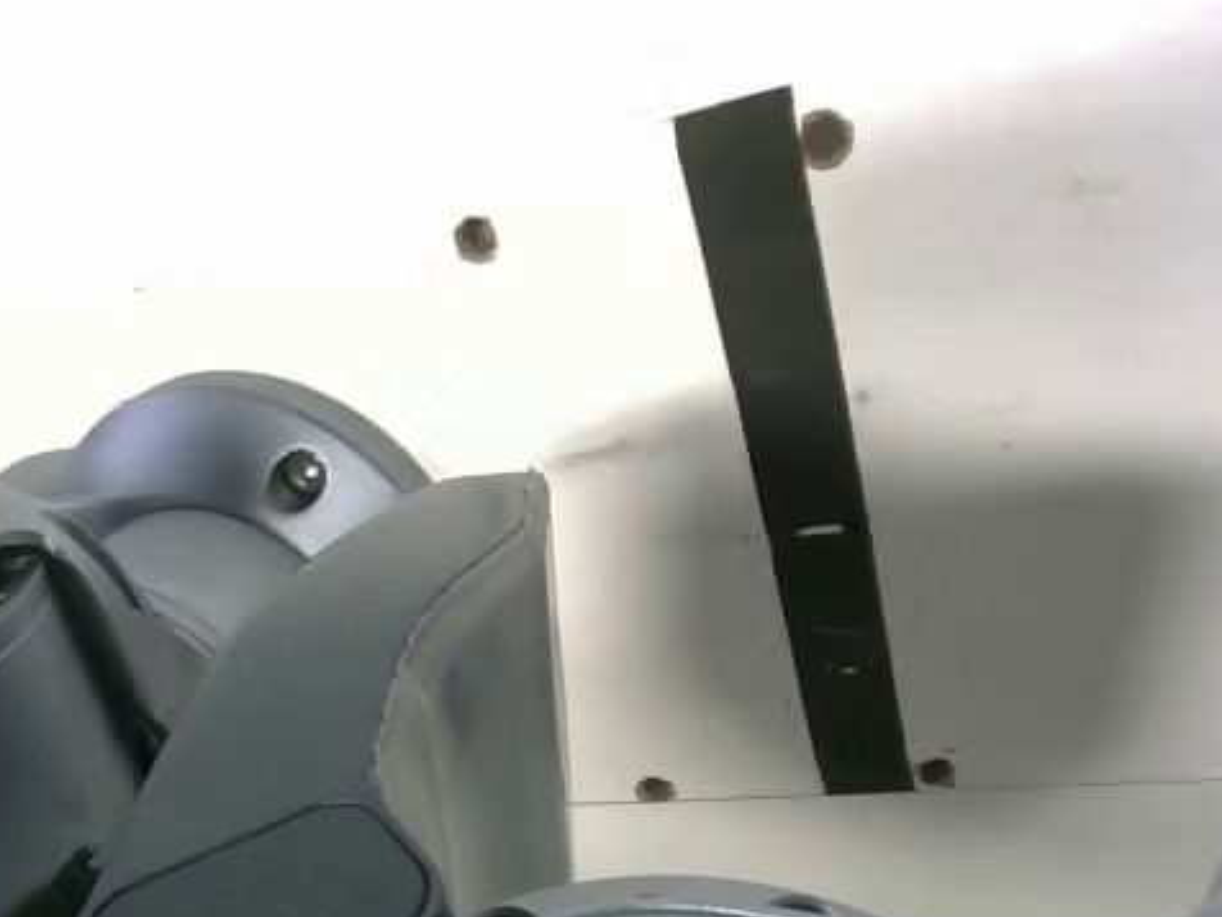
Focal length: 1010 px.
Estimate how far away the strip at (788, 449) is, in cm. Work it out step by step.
True size ~ 2.0 cm
Edge pixels: (749, 458), (852, 437)
Apparent size = sqrt((852 - 749)**2 + (458 - 437)**2) = 105 px
Depth = focal length * true size / apparent size = 1010 * 2.0 / 105 = 19.2 cm
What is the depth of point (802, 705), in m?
0.22
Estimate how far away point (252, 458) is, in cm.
20.6
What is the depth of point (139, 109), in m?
0.19
